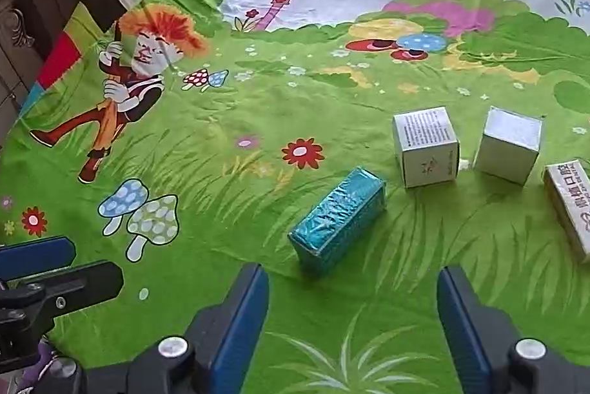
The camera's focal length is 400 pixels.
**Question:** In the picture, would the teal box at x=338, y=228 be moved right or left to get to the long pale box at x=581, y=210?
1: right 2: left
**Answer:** 1

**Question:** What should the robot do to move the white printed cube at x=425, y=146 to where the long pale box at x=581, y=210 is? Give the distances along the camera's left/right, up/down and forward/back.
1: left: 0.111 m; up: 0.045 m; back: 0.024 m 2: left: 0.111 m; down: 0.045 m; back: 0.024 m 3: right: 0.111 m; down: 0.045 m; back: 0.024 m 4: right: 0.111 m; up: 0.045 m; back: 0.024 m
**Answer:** 3

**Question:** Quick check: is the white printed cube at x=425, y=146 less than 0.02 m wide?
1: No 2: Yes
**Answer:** 1

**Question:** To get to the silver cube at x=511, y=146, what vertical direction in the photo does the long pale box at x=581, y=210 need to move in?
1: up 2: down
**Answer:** 1

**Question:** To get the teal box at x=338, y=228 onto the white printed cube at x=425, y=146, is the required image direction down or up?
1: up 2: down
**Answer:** 1

